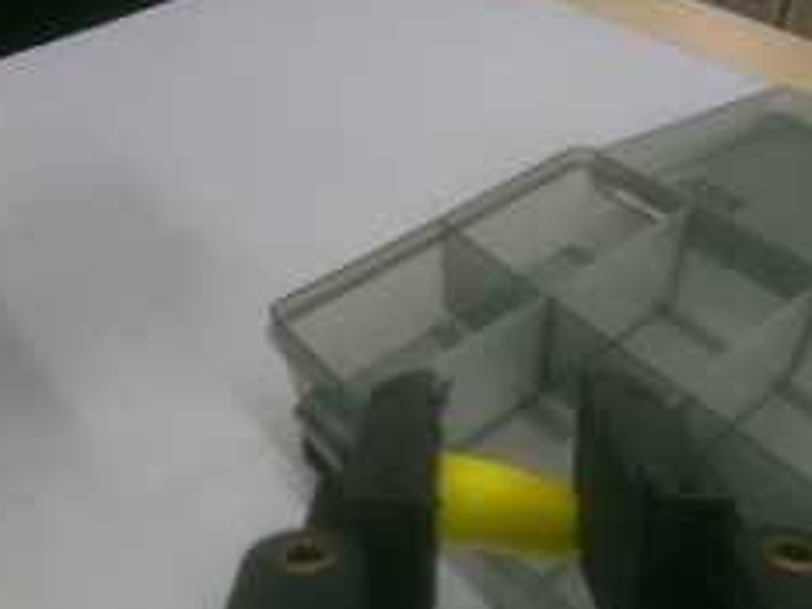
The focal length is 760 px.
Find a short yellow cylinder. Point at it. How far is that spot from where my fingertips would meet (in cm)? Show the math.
Where the fingertips would meet: pixel (500, 427), depth ≈ 11.2 cm
Short yellow cylinder: pixel (502, 509), depth ≈ 9.1 cm
Forward = object depth − fingertip depth = 9.1 − 11.2 = -2.1 cm
Right of the fingertips ≈ -0.1 cm
Down from the fingertips ≈ 0.9 cm
Distance = √(forward² + right² + down²) = √((-2.1)² + (-0.1)² + 0.9²) = 2.3 cm
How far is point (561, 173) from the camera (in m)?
0.263
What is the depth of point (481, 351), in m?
0.213
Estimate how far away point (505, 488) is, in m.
0.092
